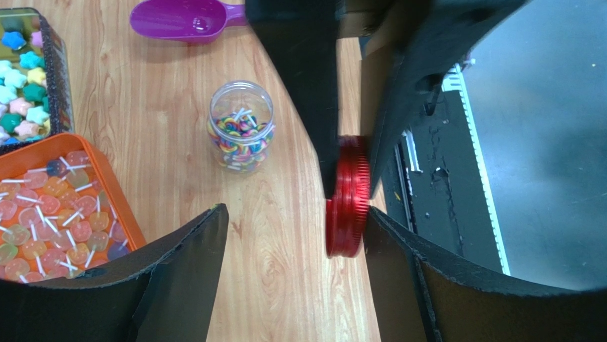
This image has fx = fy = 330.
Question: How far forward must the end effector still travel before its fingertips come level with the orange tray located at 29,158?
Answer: about 15.8 centimeters

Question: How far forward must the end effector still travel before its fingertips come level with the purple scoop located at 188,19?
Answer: about 36.8 centimeters

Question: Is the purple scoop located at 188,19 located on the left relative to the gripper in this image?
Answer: yes

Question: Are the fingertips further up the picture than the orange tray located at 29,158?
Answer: no

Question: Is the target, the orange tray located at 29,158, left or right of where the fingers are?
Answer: left

